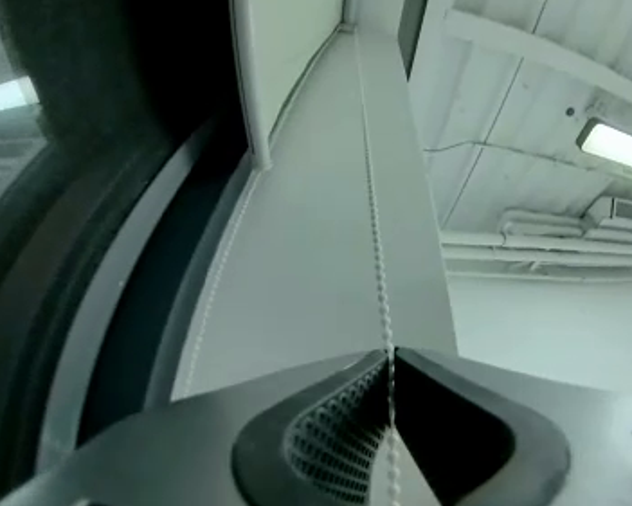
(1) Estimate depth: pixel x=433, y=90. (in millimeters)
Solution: Approximately 1254 mm.
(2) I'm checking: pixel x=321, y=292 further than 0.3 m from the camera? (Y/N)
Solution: N.
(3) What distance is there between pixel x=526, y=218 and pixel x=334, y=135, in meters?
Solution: Approximately 2.207 m.
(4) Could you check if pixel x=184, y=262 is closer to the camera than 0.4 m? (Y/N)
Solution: Y.
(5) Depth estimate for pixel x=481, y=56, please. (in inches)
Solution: Approximately 40.1 in.
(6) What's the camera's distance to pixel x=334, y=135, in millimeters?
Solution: Approximately 395 mm.
